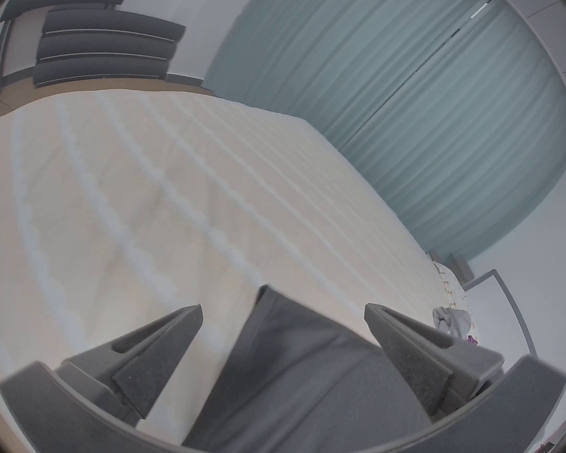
Question: Along the viewing direction, how far away is the surface at [400, 173] in cm? Roughly is fine.
Answer: Its depth is about 124 centimetres.

Question: Need the closer of the surface at [410, 90] and the surface at [381, 228] to the camera.
Answer: the surface at [381, 228]

Question: Between the surface at [367, 335] and the surface at [357, 195], what's closest to the camera?
Answer: It's the surface at [367, 335].

Question: Is the surface at [271, 148] more distant from the camera than 110 centimetres?
Answer: Nope

